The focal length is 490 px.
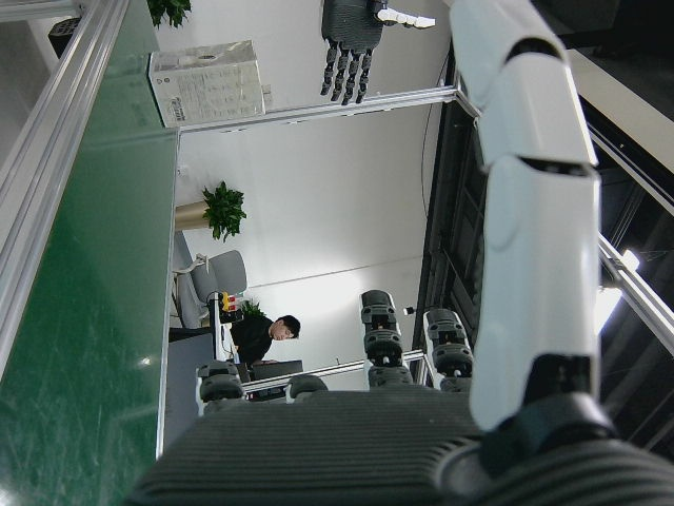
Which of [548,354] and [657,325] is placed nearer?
[548,354]

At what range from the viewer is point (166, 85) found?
983 mm

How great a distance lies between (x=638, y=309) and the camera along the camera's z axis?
0.771 m

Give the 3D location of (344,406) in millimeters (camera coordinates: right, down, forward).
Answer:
(1, 32, 103)

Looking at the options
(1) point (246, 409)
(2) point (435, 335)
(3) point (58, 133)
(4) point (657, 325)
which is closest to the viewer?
(1) point (246, 409)

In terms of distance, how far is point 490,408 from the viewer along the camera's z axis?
0.297 ft

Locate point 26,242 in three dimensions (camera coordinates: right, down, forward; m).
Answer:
(-0.209, -0.009, 0.327)

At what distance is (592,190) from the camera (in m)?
0.093

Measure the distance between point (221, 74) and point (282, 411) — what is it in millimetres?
984

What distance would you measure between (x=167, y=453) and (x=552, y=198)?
0.085 meters

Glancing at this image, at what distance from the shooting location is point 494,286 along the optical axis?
0.310 ft

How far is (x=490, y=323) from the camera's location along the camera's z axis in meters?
0.094

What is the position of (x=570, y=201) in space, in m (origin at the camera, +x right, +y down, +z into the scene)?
(0.044, -0.010, 0.092)

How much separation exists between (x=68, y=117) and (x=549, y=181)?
0.482 m

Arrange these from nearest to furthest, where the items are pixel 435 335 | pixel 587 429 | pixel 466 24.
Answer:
pixel 587 429 → pixel 466 24 → pixel 435 335

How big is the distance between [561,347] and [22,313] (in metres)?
0.315

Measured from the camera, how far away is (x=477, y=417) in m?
0.094

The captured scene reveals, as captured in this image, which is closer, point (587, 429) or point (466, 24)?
point (587, 429)

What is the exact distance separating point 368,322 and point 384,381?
1.98 inches

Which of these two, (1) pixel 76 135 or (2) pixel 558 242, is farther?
(1) pixel 76 135

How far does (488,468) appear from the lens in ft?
0.278

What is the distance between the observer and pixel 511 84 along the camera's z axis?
10.4cm
